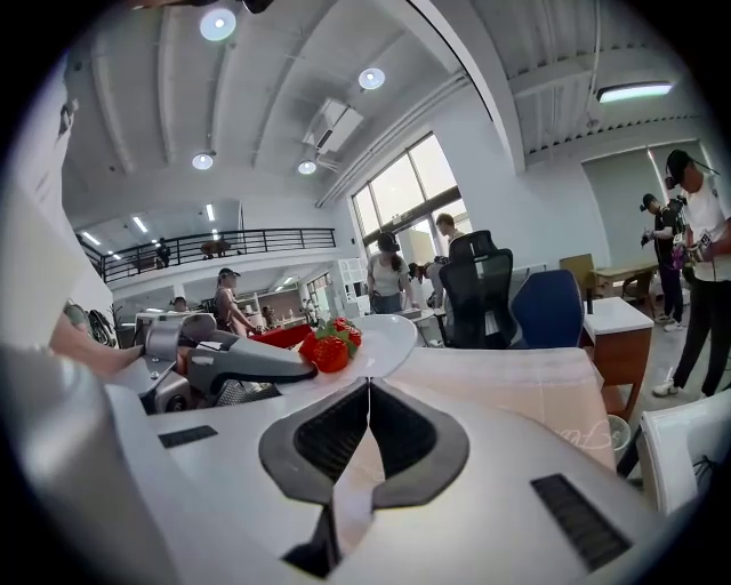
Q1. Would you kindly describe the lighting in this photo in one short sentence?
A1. The room is brightly lit by daylight from the windows and by ceiling lights.

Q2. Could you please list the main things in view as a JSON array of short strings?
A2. ["gripper jaws", "white plate", "red strawberry-like items", "tablecloth", "black office chair", "blue chair", "people", "windows", "ceiling lights", "balcony railing"]

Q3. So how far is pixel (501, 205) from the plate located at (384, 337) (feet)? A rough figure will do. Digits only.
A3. 12

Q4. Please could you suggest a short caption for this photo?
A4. Gripper's view of a busy, high-ceilinged workspace

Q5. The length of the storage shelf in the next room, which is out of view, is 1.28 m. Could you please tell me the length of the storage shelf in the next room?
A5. 1.28 m

